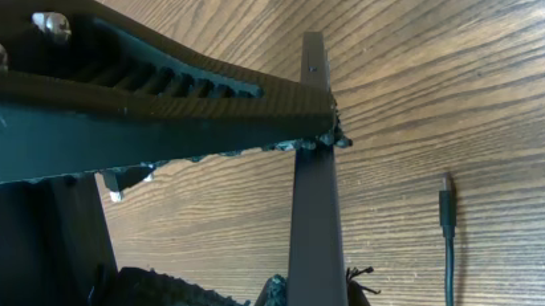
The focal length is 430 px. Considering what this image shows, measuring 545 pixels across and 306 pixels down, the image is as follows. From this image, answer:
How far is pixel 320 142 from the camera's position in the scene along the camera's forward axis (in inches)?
3.57

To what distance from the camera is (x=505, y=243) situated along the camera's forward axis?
0.726 feet

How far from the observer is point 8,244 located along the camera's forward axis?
4.41 inches

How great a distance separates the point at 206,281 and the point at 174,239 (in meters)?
0.066

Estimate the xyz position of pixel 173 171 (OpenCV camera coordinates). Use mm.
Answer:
(-105, 20, 483)

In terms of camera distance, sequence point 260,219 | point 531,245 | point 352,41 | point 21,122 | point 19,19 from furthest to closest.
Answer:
point 260,219
point 352,41
point 531,245
point 19,19
point 21,122

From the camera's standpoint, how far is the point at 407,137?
0.256 metres

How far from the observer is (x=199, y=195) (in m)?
0.451

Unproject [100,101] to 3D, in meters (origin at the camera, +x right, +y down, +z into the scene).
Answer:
(-0.028, -0.009, 0.074)

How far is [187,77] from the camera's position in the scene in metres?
0.098

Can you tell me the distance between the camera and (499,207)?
0.724 ft

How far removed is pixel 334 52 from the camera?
0.937ft

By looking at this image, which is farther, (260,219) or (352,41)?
(260,219)

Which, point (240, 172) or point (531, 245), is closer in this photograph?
point (531, 245)

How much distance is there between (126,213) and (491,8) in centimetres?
52.1

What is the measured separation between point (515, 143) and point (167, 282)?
17.6 centimetres

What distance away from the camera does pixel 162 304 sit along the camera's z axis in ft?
0.501

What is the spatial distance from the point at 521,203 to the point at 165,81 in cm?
19.6

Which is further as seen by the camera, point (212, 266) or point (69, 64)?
point (212, 266)

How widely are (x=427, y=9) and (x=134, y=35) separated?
18.2 cm

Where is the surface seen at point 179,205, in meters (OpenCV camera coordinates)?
(-0.099, 0.058, 0.486)

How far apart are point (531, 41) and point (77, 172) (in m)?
0.205

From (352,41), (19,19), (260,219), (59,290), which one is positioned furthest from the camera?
(260,219)
